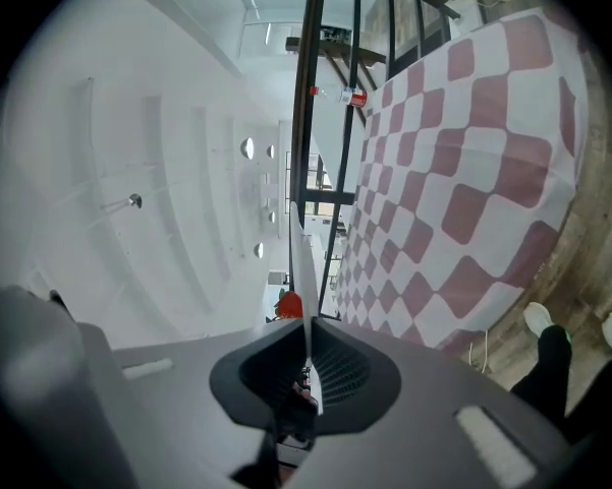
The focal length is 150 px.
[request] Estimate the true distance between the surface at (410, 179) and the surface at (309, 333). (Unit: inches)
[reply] roughly 15.5 inches
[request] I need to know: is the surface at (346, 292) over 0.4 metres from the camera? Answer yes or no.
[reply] yes
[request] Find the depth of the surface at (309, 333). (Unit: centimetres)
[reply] roughly 9.9 centimetres
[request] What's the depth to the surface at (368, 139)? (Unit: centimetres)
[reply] roughly 52.6 centimetres
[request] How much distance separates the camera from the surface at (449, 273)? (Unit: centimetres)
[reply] roughly 20.5 centimetres
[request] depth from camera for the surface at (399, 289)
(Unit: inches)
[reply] roughly 13.7 inches
